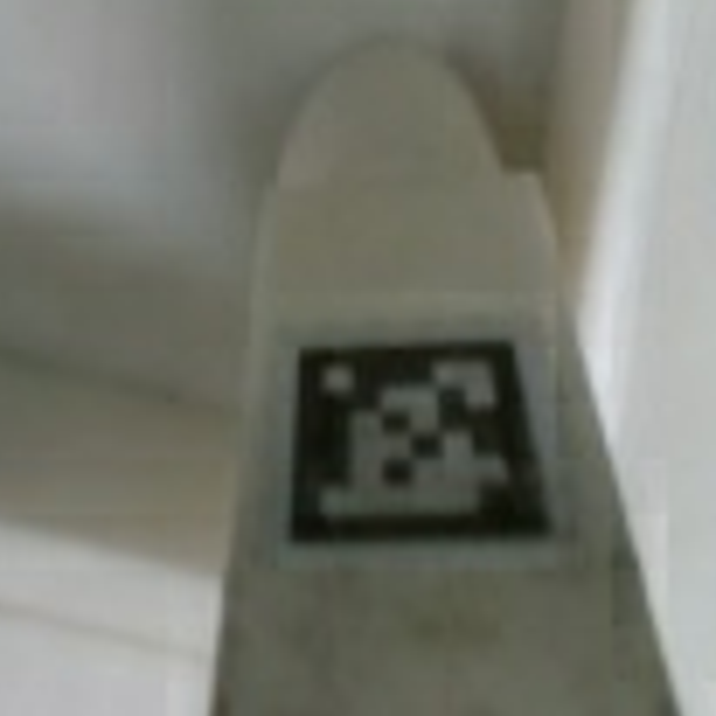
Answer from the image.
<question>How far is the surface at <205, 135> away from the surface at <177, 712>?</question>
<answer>44 millimeters</answer>
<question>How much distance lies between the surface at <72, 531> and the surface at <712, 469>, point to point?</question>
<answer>79 millimeters</answer>
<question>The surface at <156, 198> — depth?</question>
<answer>153 millimeters</answer>
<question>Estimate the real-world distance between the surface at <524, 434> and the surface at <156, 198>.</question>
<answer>74 millimeters</answer>
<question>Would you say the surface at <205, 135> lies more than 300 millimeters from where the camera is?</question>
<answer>no</answer>
